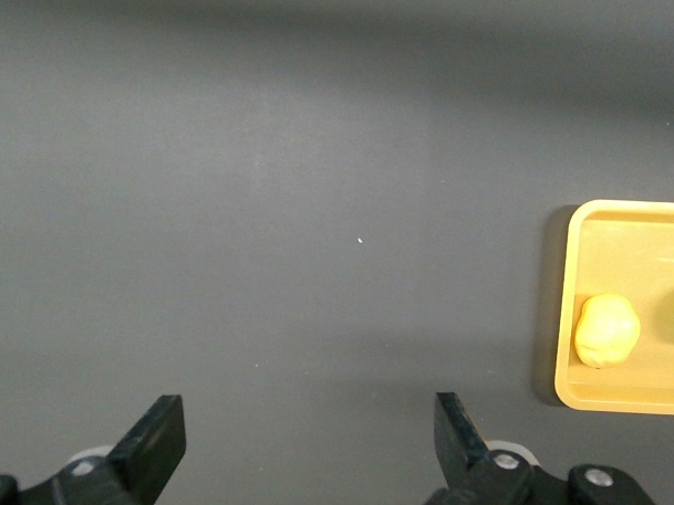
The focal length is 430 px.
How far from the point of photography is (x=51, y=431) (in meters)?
0.581

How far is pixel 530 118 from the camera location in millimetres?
538

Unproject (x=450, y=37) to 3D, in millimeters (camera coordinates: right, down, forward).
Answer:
(142, -268, 534)

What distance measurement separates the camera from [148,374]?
572 mm

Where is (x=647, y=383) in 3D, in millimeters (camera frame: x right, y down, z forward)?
(407, 173, 553)

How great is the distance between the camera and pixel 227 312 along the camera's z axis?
56.4 centimetres

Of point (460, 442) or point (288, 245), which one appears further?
point (288, 245)

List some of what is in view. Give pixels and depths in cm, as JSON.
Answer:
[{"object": "tray", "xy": [570, 311], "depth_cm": 52.3}]

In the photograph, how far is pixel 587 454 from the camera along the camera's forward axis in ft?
1.848

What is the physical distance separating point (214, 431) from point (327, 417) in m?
0.155

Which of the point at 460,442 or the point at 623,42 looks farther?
the point at 623,42

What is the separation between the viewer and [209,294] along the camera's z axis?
56.3 centimetres

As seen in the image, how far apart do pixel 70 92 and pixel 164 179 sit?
0.164 metres

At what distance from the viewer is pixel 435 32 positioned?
534mm

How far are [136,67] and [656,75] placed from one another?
0.652m

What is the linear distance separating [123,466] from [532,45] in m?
0.604

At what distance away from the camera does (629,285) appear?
21.46 inches

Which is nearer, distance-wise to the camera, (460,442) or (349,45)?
(460,442)
